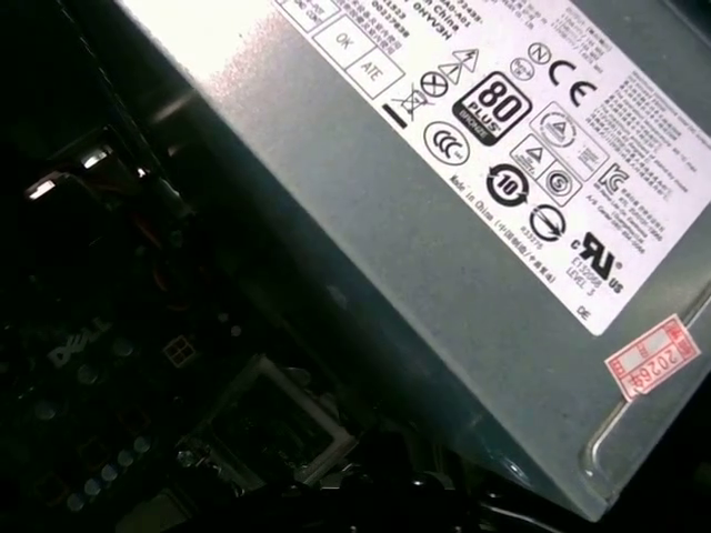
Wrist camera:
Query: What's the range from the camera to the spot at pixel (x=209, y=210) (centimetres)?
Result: 16.1 cm.
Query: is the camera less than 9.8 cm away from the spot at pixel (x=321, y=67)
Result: Yes.
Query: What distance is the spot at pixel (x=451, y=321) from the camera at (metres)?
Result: 0.061 m.
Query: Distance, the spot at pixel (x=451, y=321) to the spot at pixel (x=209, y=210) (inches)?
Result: 4.9 in.
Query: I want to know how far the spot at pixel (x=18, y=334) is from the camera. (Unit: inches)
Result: 7.1 in.
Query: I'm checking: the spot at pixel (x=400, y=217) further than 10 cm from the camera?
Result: No.
